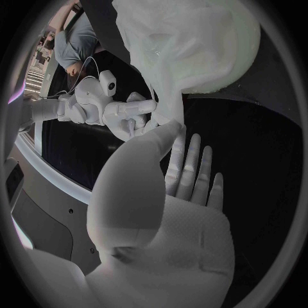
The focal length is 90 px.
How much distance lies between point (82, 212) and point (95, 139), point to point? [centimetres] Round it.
86 cm
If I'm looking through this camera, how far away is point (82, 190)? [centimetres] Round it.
109 cm
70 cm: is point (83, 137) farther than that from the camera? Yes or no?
Yes
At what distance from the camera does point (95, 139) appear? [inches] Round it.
39 in
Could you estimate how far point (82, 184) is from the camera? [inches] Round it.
45 in
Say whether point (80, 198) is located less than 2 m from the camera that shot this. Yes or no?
Yes
